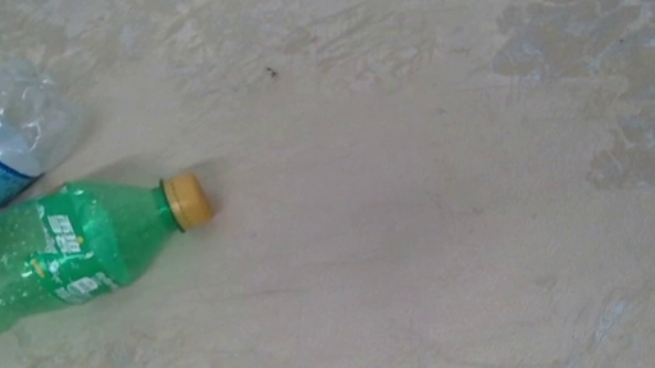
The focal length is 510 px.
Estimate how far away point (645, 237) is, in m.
0.240
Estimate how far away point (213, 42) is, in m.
0.333
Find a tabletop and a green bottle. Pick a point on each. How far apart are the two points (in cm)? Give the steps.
Tabletop: pixel (437, 276), depth ≈ 25.8 cm
Green bottle: pixel (33, 263), depth ≈ 25.0 cm
Difference in the image plane ≈ 20.3 cm
Depth difference = 25.8 - 25.0 = 0.8 cm
Straight-line distance = sqrt(difference in the image plane^2 + depth difference^2) = sqrt(20.3^2 + 0.8^2) = 20.3 cm
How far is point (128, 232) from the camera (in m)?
0.268
